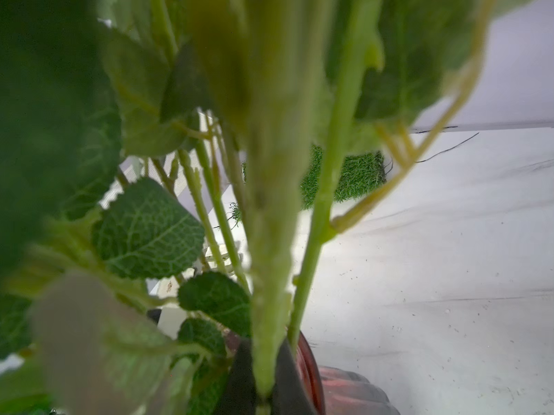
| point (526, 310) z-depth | 9.7 in |
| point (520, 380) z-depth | 8.8 in |
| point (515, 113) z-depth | 14.9 in |
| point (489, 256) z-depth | 11.3 in |
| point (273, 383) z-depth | 2.5 in |
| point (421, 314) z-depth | 11.3 in |
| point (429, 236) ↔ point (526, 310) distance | 4.3 in |
